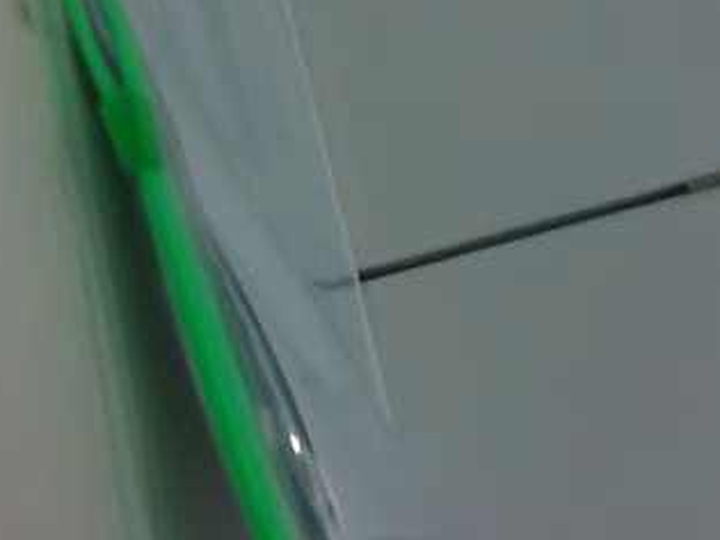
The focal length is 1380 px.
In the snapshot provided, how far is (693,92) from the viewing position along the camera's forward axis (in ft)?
1.54

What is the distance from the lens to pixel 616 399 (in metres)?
0.47

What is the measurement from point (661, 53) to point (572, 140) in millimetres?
42

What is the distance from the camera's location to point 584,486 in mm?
468

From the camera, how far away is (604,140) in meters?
0.48

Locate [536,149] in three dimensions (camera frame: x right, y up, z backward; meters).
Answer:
(0.062, 0.042, -0.484)

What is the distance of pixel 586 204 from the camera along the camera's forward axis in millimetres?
477

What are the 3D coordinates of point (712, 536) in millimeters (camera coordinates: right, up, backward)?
(112, -85, -454)

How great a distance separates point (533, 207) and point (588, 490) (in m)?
0.10

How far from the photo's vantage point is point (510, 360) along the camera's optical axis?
1.571ft

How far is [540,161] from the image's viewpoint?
48.3 cm

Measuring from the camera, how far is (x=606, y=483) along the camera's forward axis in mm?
465

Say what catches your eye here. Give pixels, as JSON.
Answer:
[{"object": "zipper", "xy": [142, 163]}, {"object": "bag", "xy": [197, 60]}]
